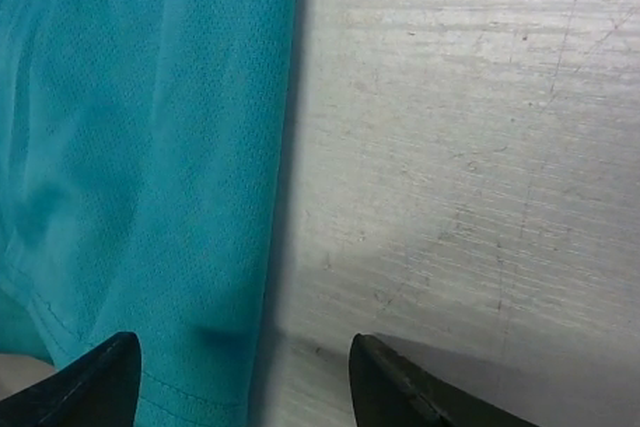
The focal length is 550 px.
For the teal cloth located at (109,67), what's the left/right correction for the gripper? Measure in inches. 1.6 in to the left
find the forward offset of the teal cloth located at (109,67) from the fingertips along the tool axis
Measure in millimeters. 84 mm
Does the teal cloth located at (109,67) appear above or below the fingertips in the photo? above
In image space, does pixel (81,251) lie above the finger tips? yes
